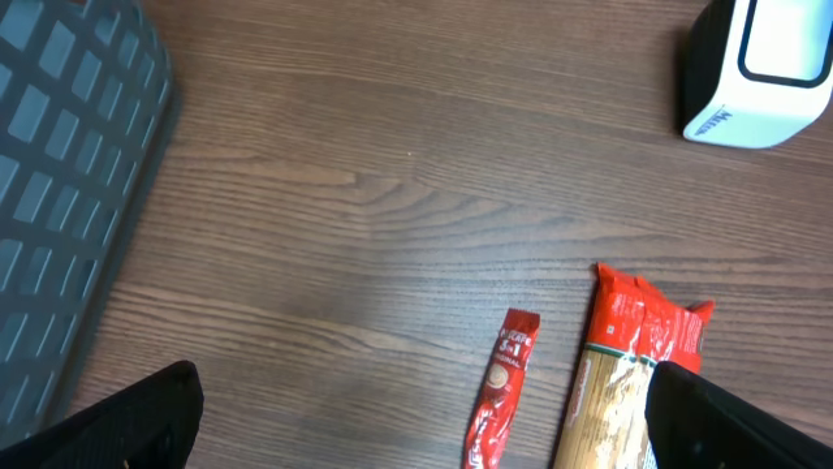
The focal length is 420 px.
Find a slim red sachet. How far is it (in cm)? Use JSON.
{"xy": [501, 388], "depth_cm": 30.7}
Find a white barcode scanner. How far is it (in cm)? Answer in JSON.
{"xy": [763, 72], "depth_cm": 32.1}
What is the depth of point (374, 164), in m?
0.36
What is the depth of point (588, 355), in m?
0.32
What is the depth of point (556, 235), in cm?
35.3
